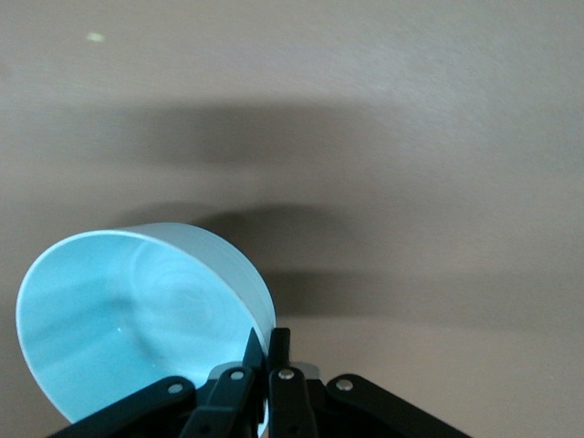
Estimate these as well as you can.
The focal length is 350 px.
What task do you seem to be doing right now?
You seem to be gripping a light blue cup to move or place it.
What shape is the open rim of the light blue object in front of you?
Round, like an oval here
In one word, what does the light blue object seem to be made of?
Plastic
how far is the blue bowl @ (x=138, y=320) from the point at (x=217, y=276) in real life
8.6 centimetres
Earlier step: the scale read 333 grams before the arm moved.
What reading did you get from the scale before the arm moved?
The scale read 333 grams.
